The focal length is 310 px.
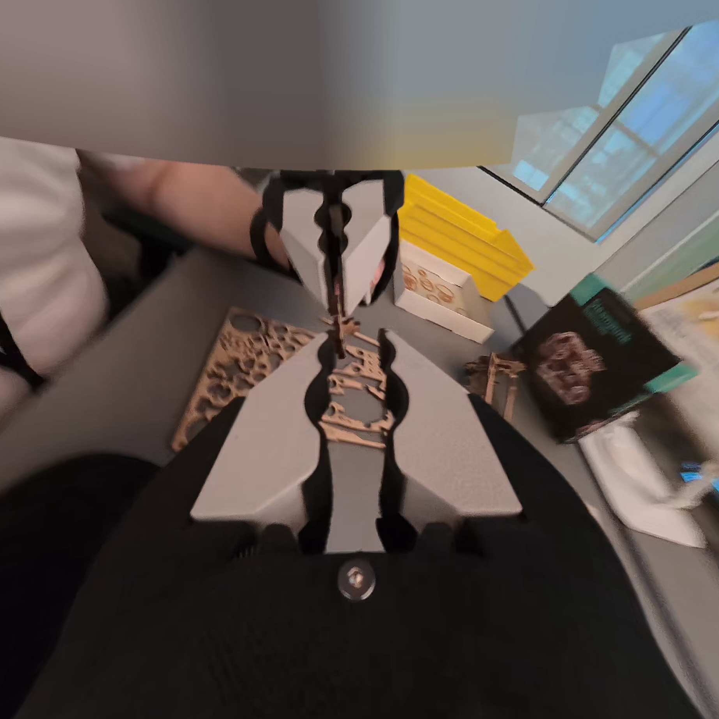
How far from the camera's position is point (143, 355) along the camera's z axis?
0.256 meters

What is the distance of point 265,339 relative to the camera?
12.74 inches

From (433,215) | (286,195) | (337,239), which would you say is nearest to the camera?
(286,195)

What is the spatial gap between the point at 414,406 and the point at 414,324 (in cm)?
40.4

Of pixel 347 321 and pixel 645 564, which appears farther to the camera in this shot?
pixel 645 564

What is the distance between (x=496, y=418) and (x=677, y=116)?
12.482 ft

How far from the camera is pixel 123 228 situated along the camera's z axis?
51.2cm

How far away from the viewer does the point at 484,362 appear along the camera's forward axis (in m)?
0.422

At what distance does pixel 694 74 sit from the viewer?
220.9 cm

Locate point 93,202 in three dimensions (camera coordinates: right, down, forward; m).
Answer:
(-0.394, -0.235, 0.472)

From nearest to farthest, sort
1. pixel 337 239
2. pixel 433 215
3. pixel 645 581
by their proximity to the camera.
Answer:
pixel 337 239 < pixel 645 581 < pixel 433 215

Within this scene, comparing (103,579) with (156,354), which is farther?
(156,354)

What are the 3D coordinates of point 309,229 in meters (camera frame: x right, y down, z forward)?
(-0.026, -0.070, 0.168)

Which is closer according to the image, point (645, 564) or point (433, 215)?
point (645, 564)

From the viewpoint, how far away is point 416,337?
1.505 feet

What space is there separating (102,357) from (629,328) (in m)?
0.553

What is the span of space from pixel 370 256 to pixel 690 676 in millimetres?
481

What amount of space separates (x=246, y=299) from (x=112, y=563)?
32.5 centimetres

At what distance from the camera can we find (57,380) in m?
0.217

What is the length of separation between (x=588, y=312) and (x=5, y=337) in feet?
2.040

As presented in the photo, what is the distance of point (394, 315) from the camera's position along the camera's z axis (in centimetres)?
47.1

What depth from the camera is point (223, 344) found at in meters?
0.294

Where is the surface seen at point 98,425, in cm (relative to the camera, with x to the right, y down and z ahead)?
(-17.2, 4.3, 21.0)
